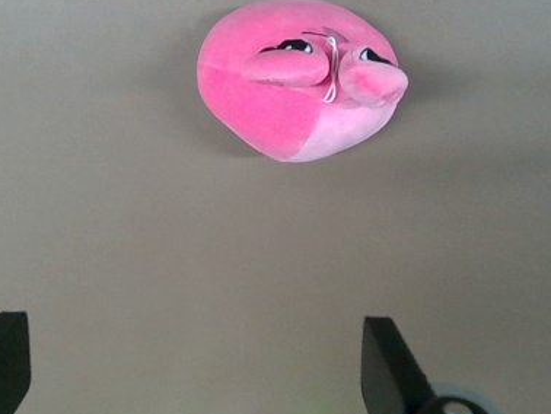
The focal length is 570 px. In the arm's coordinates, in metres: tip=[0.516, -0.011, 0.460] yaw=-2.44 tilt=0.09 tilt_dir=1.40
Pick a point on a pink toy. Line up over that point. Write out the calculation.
Pink toy: at (301, 75)
Where the gripper would land: (252, 135)
Gap right in the image ~ 0.042 m
Gap up in the image ~ 0.071 m
Image right, in the arm's axes = (cos(yaw), sin(yaw)) = (cos(-2.44), sin(-2.44)) = (-0.764, -0.645)
Image up, in the arm's axes = (-sin(yaw), cos(yaw)) = (0.645, -0.764)
Move = gap right * image right + gap up * image up = 0.042 * (-0.764, -0.645) + 0.071 * (0.645, -0.764) = (0.014, -0.081) m
Target = tip + move = (0.516, -0.011) + (0.014, -0.081) = (0.530, -0.092) m
Distance to move = sqrt(0.014**2 + (-0.081)**2) = 0.082 m
Lined up before the move (within 0.02 m)? 0.082 >= 0.02, so no
